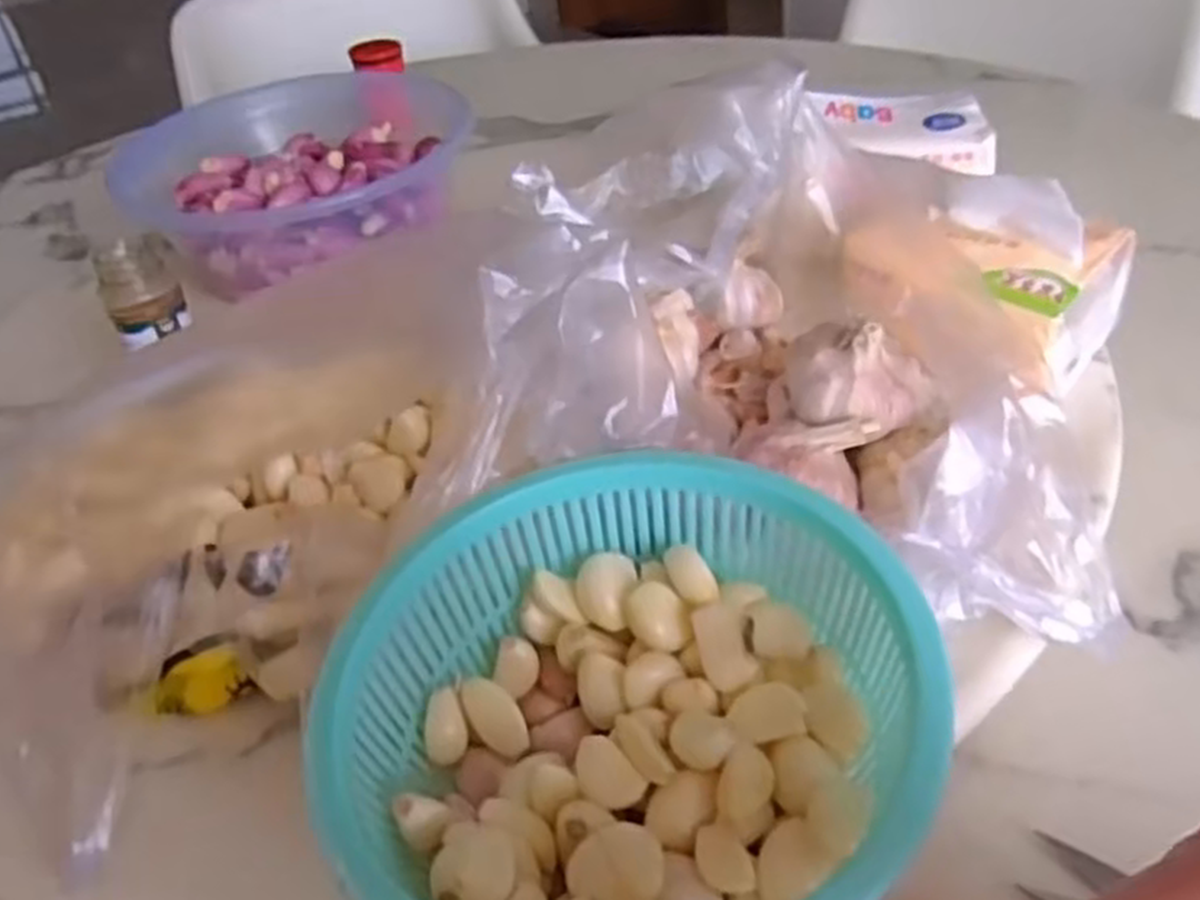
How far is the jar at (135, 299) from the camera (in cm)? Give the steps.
Edge pixels: (118, 237), (160, 339)
Physical size ≈ 6.0 cm
Apparent size = √((160 - 118)² + (339 - 237)²) = 110 px
Focal length ≈ 980 px
Distance = focal length × physical size / apparent size = 980 × 6.0 / 110 = 53.5 cm
